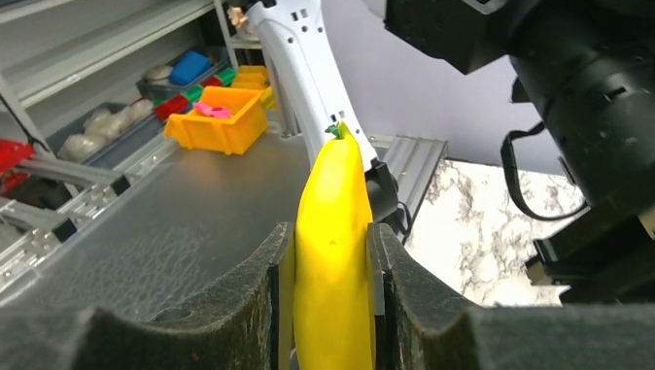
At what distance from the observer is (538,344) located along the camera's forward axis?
0.031m

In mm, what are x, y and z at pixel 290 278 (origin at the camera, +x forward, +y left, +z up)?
(121, 10, -27)

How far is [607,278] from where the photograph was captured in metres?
0.144

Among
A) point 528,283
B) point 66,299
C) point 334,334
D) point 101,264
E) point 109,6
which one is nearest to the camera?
point 334,334

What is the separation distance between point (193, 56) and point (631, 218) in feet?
9.142

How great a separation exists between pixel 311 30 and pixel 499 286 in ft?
1.172

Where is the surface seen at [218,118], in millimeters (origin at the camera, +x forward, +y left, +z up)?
(764, 194, 118)

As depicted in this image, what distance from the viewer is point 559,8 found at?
0.180 m

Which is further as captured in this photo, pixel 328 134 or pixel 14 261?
pixel 14 261

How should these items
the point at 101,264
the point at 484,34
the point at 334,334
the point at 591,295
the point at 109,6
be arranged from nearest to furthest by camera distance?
1. the point at 334,334
2. the point at 591,295
3. the point at 484,34
4. the point at 101,264
5. the point at 109,6

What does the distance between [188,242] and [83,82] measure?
1.926m

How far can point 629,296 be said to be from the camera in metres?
0.140

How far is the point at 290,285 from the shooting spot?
121 millimetres

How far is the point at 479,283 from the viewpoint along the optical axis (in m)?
0.496

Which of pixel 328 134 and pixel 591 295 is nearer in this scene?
pixel 591 295

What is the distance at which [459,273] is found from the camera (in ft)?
1.684

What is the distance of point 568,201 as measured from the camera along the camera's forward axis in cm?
57.6

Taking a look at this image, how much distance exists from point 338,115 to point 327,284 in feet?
1.040

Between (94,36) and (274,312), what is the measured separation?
2.573m

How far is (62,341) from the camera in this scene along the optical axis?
34 millimetres

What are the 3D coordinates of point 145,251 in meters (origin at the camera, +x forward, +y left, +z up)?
(0.633, 0.266, -0.096)

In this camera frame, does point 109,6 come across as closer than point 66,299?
No

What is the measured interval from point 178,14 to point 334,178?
262.1 centimetres
